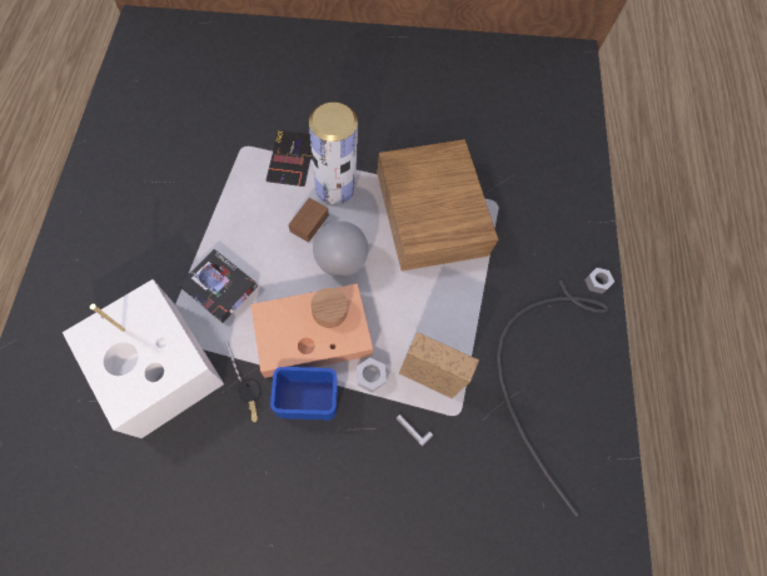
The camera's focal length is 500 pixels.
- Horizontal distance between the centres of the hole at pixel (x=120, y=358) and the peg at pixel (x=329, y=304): 22.1 centimeters
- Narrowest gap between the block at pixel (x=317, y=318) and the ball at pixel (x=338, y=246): 1.3 centimeters
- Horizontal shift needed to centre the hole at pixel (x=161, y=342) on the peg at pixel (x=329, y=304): 17.9 centimeters
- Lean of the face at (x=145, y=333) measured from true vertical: 90 degrees
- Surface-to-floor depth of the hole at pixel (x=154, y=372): 3.5 centimeters
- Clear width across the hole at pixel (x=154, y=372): 2.0 centimeters
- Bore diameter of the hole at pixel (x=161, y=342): 1.2 centimeters
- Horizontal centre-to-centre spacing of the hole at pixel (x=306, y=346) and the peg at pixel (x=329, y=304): 4.9 centimeters
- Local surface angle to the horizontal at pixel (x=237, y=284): 0 degrees
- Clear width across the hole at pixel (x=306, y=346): 2.0 centimeters
